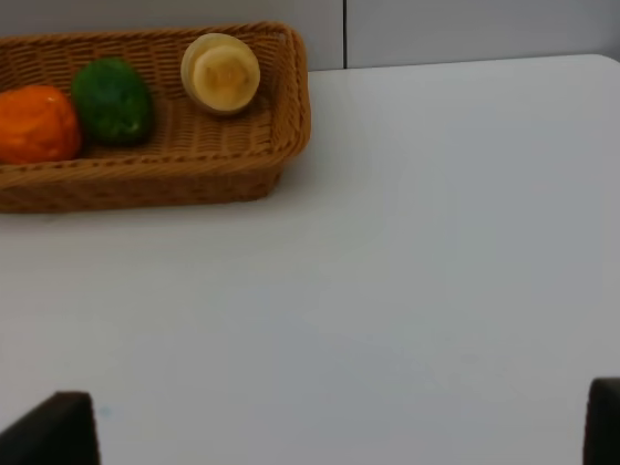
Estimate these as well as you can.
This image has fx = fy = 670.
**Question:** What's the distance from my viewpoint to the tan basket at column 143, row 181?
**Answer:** 51.5 centimetres

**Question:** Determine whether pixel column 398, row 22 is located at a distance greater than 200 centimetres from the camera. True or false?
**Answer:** false

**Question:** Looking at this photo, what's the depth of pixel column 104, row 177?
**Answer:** 49.2 centimetres

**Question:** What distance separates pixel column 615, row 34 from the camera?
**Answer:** 68.0 centimetres

